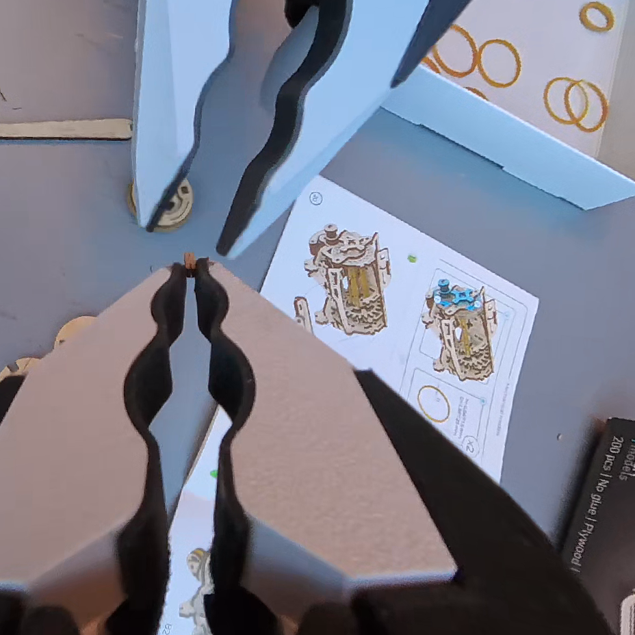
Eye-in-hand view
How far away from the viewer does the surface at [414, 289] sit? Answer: The surface at [414, 289] sits about 28.2 centimetres away.
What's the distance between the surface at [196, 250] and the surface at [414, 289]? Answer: I get 10.9 centimetres.
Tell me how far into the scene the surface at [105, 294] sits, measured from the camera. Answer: 21.2 centimetres, roughly.
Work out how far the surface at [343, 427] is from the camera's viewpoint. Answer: The camera is 8.8 centimetres from the surface at [343, 427].
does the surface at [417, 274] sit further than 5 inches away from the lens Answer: yes
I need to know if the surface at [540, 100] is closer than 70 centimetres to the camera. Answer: yes
